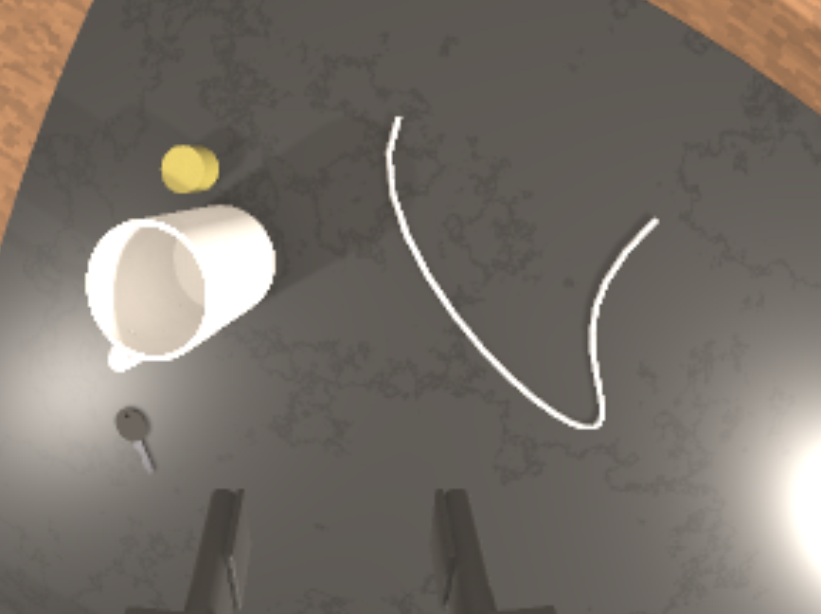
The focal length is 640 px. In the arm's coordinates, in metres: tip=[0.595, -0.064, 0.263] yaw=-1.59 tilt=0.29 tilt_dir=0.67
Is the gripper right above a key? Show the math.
Key: pixel (134, 433)
Spot straight below the gripper: (414, 306)
Gap right in the image ≈ -0.206 m
Gap up in the image ≈ -0.108 m
Image right, in the arm's axes = (cos(yaw), sin(yaw)) = (cos(-1.59), sin(-1.59)) = (-0.019, -1.000)
Image up, in the arm's axes = (-sin(yaw), cos(yaw)) = (1.000, -0.019)
Move = gap right * image right + gap up * image up = -0.206 * (-0.019, -1.000) + (-0.108) * (1.000, -0.019) = (-0.104, 0.208) m
Goal = tip + move = (0.595, -0.064) + (-0.104, 0.208) = (0.491, 0.144) m
Distance to move = sqrt((-0.104)^2 + 0.208^2) = 0.233 m
Lined up (within 0.02 m)? 0.233 >= 0.02, so no
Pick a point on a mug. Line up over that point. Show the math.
Mug: pixel (166, 279)
Spot straight below the gripper: (414, 306)
Gap right in the image ≈ -0.161 m
Gap up in the image ≈ 0.016 m
Image right, in the arm's axes = (cos(yaw), sin(yaw)) = (cos(-1.59), sin(-1.59)) = (-0.019, -1.000)
Image up, in the arm's axes = (-sin(yaw), cos(yaw)) = (1.000, -0.019)
Move = gap right * image right + gap up * image up = -0.161 * (-0.019, -1.000) + 0.016 * (1.000, -0.019) = (0.019, 0.161) m
Goal = tip + move = (0.595, -0.064) + (0.019, 0.161) = (0.614, 0.097) m
Distance to move = sqrt(0.019^2 + 0.161^2) = 0.162 m
Lined up before moving (within 0.02 m)? 0.162 >= 0.02, so no
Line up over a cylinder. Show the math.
Cylinder: pixel (188, 169)
Spot straight below the gripper: (414, 306)
Gap right in the image ≈ -0.141 m
Gap up in the image ≈ 0.088 m
Image right, in the arm's axes = (cos(yaw), sin(yaw)) = (cos(-1.59), sin(-1.59)) = (-0.019, -1.000)
Image up, in the arm's axes = (-sin(yaw), cos(yaw)) = (1.000, -0.019)
Move = gap right * image right + gap up * image up = -0.141 * (-0.019, -1.000) + 0.088 * (1.000, -0.019) = (0.091, 0.139) m
Goal = tip + move = (0.595, -0.064) + (0.091, 0.139) = (0.686, 0.075) m
Distance to move = sqrt(0.091^2 + 0.139^2) = 0.166 m
Lined up before moving (within 0.02 m)? 0.166 >= 0.02, so no
